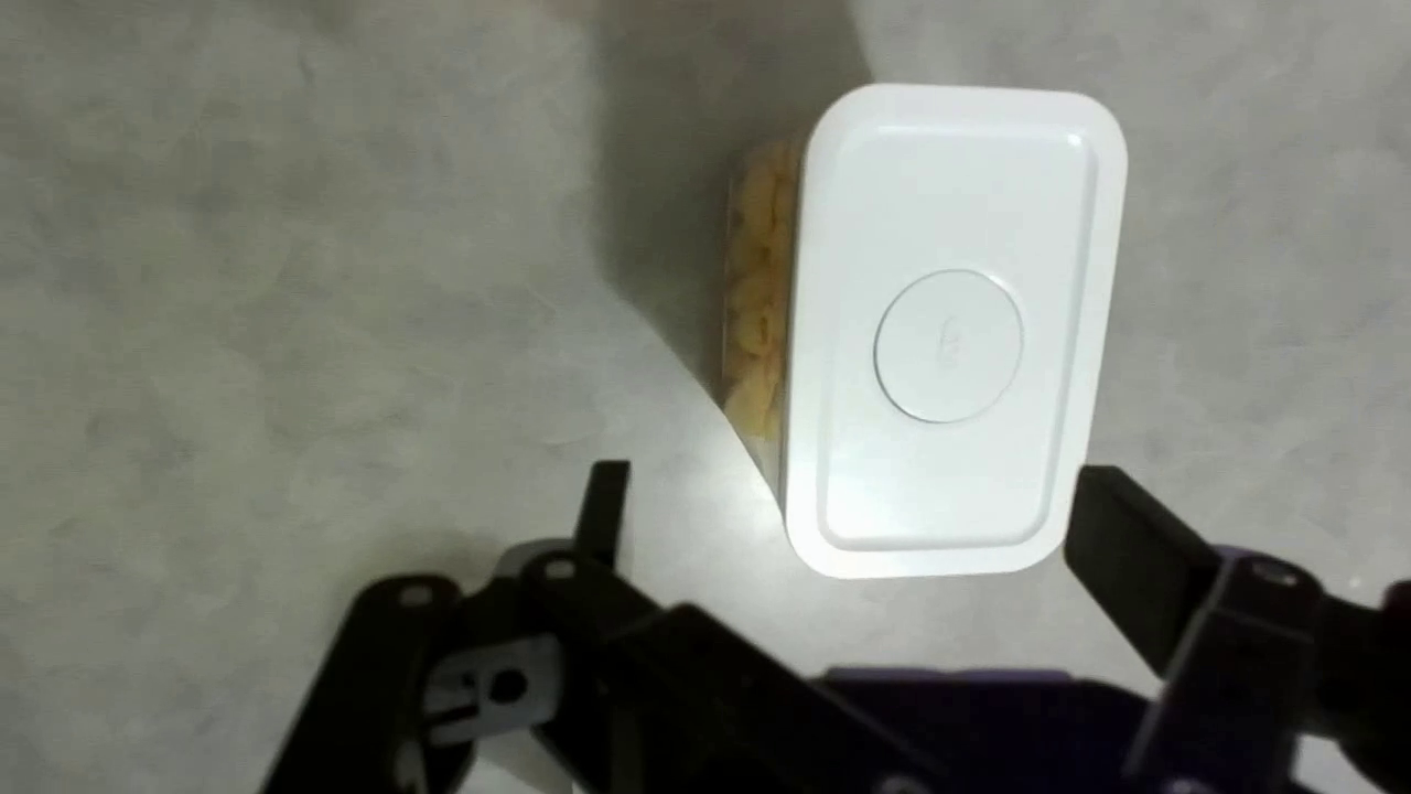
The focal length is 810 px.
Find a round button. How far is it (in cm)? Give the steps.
Pixel: (952, 329)
Edge pixels: (948, 270), (948, 421)
Size in pixels = 421 − 270 = 151 px
Real size ≈ 4.9 cm
Depth = focal length × real size / size in pixels = 810 × 4.9 / 151 = 26.3 cm
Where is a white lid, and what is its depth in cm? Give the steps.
Pixel: (962, 178)
Edge pixels: (931, 574), (971, 88)
Size in pixels = √((971 − 931)² + (574 − 88)²) = 488 px
Real size ≈ 15.6 cm
Depth = focal length × real size / size in pixels = 810 × 15.6 / 488 = 25.9 cm
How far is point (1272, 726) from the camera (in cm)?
8.0
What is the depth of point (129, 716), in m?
0.422
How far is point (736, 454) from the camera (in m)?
0.433
